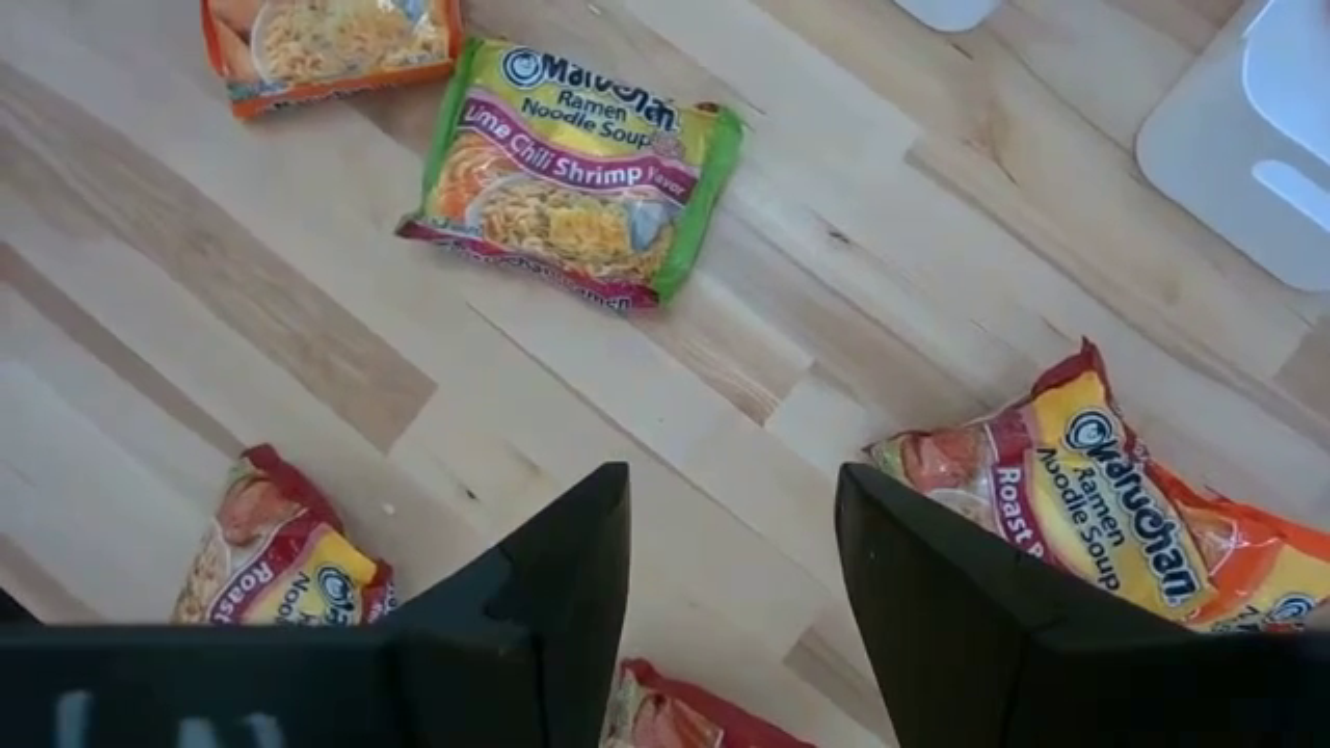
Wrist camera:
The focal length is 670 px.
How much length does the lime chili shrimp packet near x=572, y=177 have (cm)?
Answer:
14.5 cm
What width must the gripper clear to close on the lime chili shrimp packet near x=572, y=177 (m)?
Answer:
0.104 m
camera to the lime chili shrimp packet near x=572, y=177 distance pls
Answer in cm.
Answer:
32.6 cm
